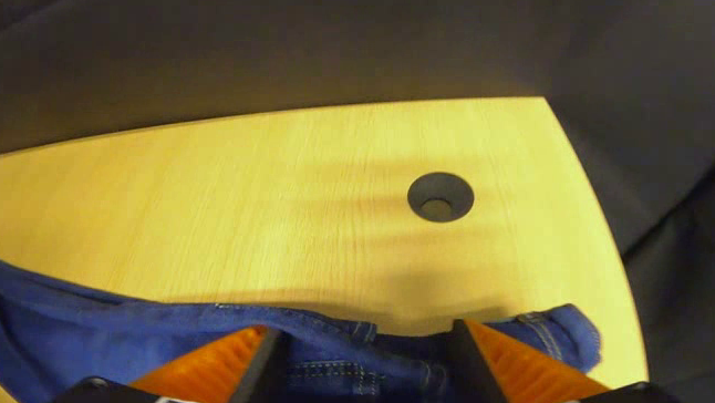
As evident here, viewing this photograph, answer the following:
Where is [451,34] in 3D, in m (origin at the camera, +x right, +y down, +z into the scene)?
(0.076, -0.151, 0.249)

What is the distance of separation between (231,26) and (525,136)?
27.6cm

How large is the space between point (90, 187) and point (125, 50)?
203 millimetres

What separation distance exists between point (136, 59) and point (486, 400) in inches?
13.97

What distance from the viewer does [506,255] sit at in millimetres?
232

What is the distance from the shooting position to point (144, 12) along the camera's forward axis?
0.200 meters

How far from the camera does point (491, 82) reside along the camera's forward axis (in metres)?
0.302

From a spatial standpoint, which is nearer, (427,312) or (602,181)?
(427,312)

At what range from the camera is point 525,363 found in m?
0.103

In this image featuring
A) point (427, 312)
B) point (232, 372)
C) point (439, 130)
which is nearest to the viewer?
point (232, 372)

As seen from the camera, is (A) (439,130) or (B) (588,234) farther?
(A) (439,130)

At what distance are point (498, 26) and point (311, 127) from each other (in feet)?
0.670

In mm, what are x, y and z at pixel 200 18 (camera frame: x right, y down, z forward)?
(-120, -156, 216)

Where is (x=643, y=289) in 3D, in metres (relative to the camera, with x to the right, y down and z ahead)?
(0.399, 0.148, 0.362)

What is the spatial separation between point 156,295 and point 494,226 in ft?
0.901

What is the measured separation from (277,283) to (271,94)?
20.1 centimetres

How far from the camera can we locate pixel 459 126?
313 mm

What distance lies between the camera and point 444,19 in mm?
234

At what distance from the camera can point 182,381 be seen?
3.64 inches

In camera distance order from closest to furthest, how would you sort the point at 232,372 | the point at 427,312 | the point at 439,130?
the point at 232,372 < the point at 427,312 < the point at 439,130

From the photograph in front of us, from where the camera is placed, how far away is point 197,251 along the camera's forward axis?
27.1 centimetres

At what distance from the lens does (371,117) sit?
335mm

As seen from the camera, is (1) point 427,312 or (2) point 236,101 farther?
(2) point 236,101
